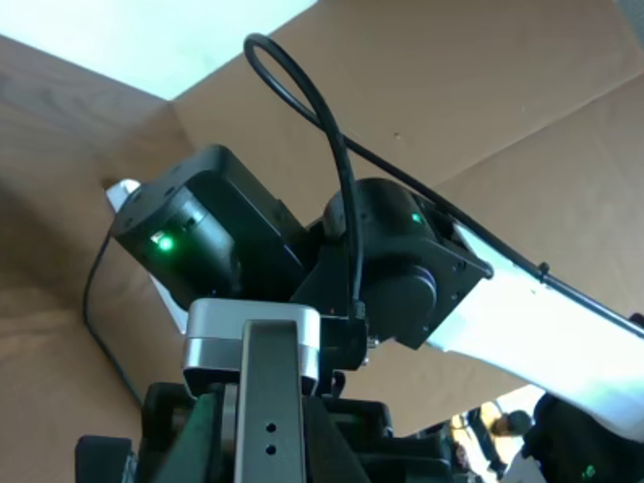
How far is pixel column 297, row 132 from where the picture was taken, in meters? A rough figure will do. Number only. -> 1.03
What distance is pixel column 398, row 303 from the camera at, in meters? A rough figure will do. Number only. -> 0.26
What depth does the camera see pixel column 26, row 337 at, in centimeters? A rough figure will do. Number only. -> 41
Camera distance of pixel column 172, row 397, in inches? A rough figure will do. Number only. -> 8
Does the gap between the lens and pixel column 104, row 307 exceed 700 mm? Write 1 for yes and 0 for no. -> 0
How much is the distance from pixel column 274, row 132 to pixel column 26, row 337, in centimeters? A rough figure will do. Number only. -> 71
